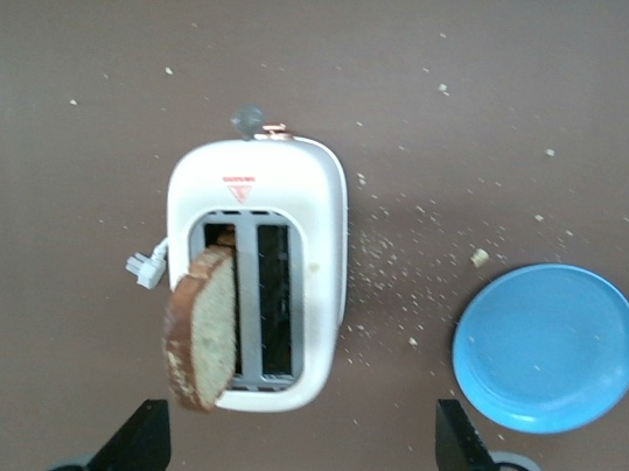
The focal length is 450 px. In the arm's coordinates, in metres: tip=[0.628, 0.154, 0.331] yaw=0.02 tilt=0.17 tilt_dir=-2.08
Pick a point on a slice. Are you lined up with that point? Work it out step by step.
Slice: at (201, 314)
Going straight down, the gripper lands at: (343, 252)
Error right in the image ≈ -0.089 m
Error up in the image ≈ -0.019 m
Image right, in the arm's axes = (cos(yaw), sin(yaw)) = (cos(0.02), sin(0.02)) = (1.000, 0.020)
Image up, in the arm's axes = (-sin(yaw), cos(yaw)) = (-0.020, 1.000)
Move = error right * image right + error up * image up = -0.089 * (1.000, 0.020) + (-0.019) * (-0.020, 1.000) = (-0.089, -0.021) m
New position = tip + move = (0.628, 0.154) + (-0.089, -0.021) = (0.539, 0.133) m
Distance to move = sqrt((-0.089)^2 + (-0.021)^2) = 0.091 m
Lined up (within 0.02 m)? 0.091 >= 0.02, so no
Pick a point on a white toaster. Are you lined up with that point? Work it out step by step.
White toaster: at (275, 187)
Going straight down, the gripper lands at: (343, 252)
Error right in the image ≈ -0.047 m
Error up in the image ≈ 0.059 m
Image right, in the arm's axes = (cos(yaw), sin(yaw)) = (cos(0.02), sin(0.02)) = (1.000, 0.020)
Image up, in the arm's axes = (-sin(yaw), cos(yaw)) = (-0.020, 1.000)
Move = error right * image right + error up * image up = -0.047 * (1.000, 0.020) + 0.059 * (-0.020, 1.000) = (-0.048, 0.058) m
New position = tip + move = (0.628, 0.154) + (-0.048, 0.058) = (0.580, 0.212) m
Distance to move = sqrt((-0.048)^2 + 0.058^2) = 0.075 m
Lined up (within 0.02 m)? 0.075 >= 0.02, so no
